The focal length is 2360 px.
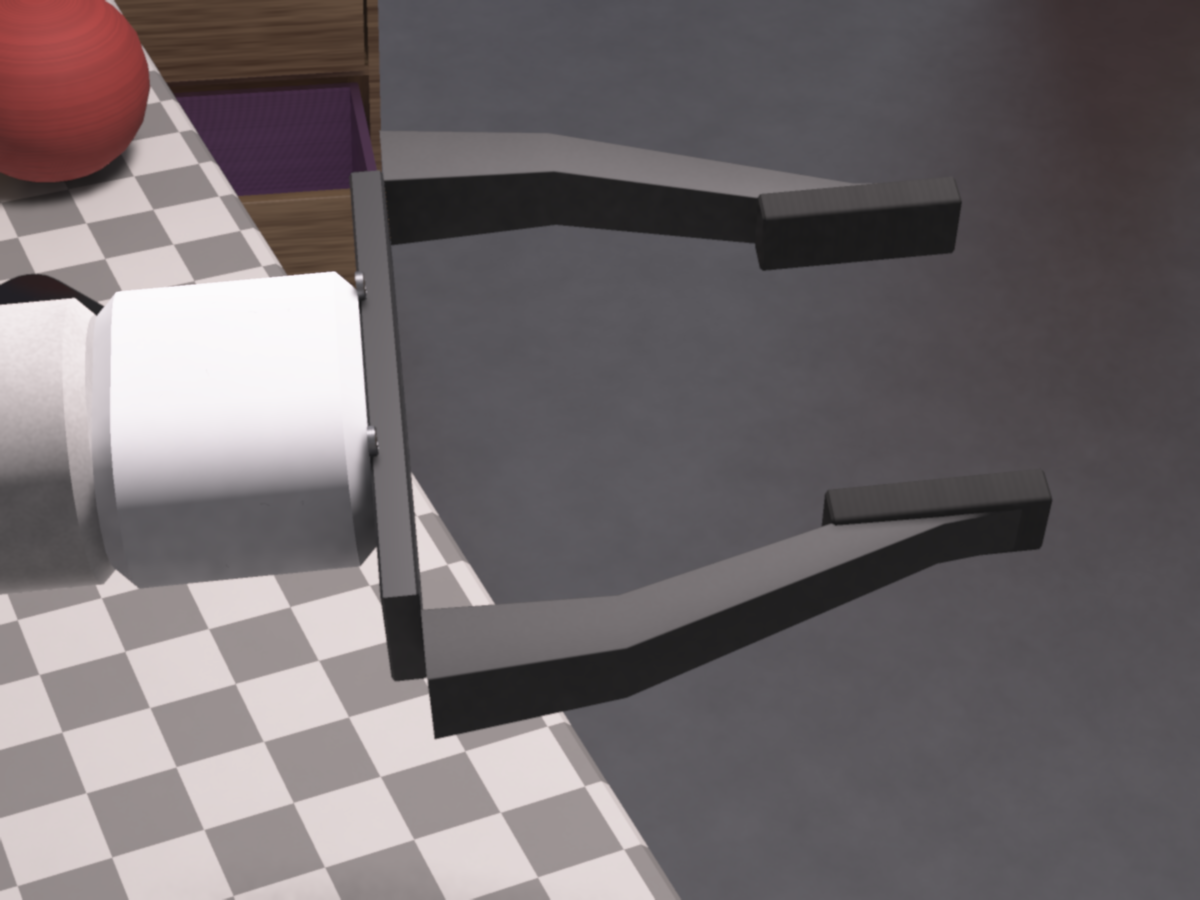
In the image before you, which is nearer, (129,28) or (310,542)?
(310,542)

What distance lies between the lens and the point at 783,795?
177.8 cm

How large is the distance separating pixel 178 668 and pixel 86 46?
0.751 feet

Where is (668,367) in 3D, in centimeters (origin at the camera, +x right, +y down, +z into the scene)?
(6.4, -7.7, 220.3)

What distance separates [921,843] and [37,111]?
3.869ft

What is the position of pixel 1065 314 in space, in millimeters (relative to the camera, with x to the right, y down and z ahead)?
(453, -132, 2296)

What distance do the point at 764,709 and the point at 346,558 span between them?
4.881 feet

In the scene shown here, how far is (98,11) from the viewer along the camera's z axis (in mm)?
724

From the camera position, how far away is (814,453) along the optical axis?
6.918 feet

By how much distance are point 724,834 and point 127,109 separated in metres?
1.11

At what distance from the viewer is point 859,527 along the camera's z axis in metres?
0.37

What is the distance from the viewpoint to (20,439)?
36.9cm

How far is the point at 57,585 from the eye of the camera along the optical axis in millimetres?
387

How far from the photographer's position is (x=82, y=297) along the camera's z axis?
26.91 inches

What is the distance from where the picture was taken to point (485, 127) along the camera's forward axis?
2535 millimetres

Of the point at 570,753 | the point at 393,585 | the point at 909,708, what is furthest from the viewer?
the point at 909,708

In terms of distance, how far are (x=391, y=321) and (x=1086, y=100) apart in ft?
7.67

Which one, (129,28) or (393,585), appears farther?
(129,28)

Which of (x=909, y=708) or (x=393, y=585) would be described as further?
(x=909, y=708)

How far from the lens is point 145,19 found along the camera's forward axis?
1969mm

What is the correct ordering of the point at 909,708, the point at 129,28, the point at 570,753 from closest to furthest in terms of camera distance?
1. the point at 570,753
2. the point at 129,28
3. the point at 909,708

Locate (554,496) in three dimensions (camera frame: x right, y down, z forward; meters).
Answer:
(-0.039, 0.040, 2.047)

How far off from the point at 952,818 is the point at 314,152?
0.83 meters
